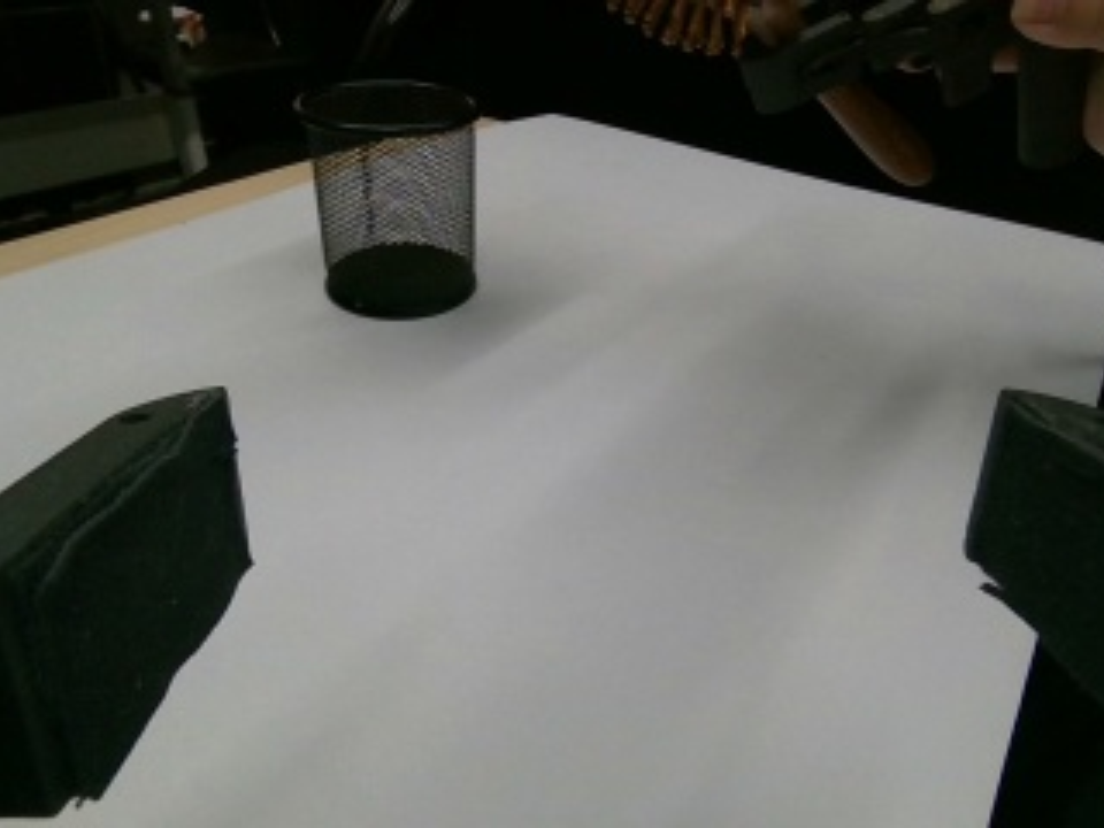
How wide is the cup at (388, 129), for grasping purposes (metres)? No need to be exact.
Around 0.07 metres, I'd say.
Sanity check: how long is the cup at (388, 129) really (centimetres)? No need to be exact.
13 centimetres, roughly.
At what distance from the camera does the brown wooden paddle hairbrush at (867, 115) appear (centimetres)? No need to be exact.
I'd say 30 centimetres.
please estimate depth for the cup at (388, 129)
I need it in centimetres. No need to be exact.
It's about 33 centimetres away.
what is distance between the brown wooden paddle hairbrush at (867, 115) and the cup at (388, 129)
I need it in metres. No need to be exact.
The distance is about 0.20 metres.
